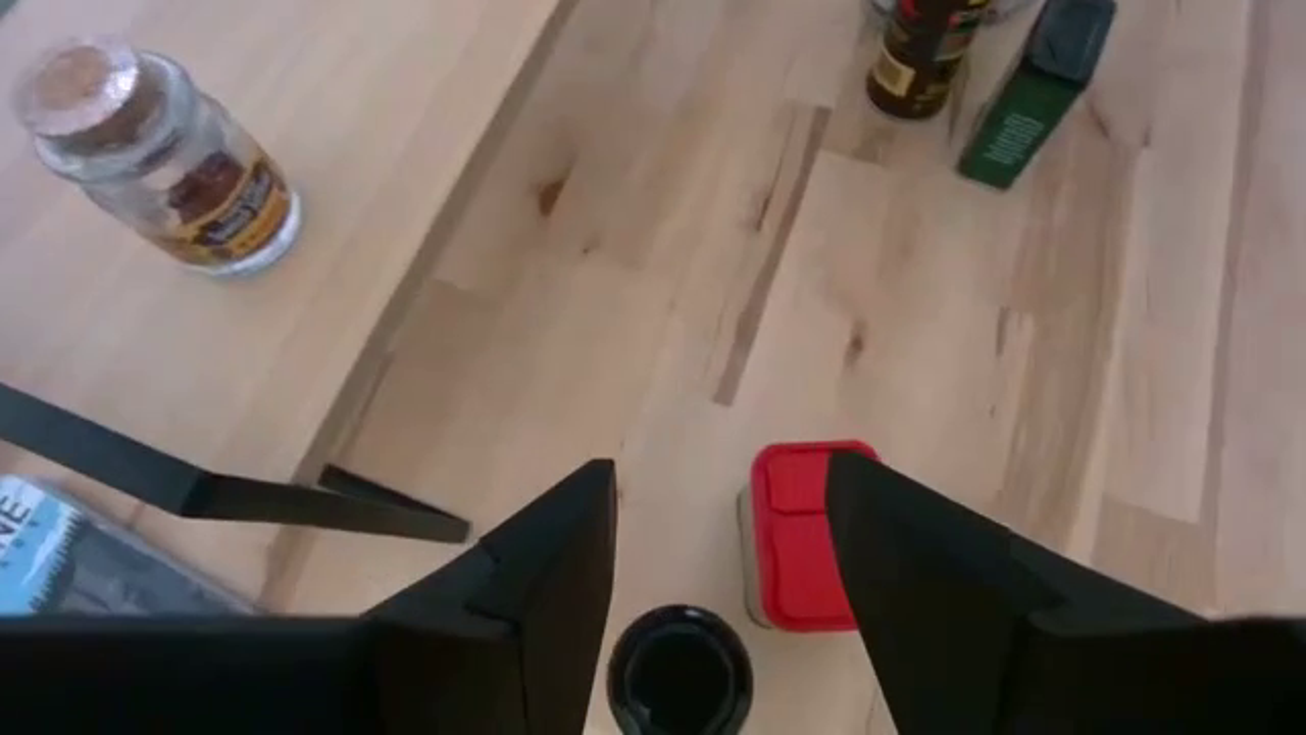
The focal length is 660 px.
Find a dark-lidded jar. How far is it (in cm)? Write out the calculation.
Pixel: (680, 670)
Edge pixels: (609, 669), (749, 669)
Span in the image = 749 - 609 = 140 px
True span ≈ 4.2 cm
Distance from the camera = focal length · true span / span in the image = 660 · 4.2 / 140 = 19.8 cm
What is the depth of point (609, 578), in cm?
10.4
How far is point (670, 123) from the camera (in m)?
0.390
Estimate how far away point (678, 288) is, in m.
0.354
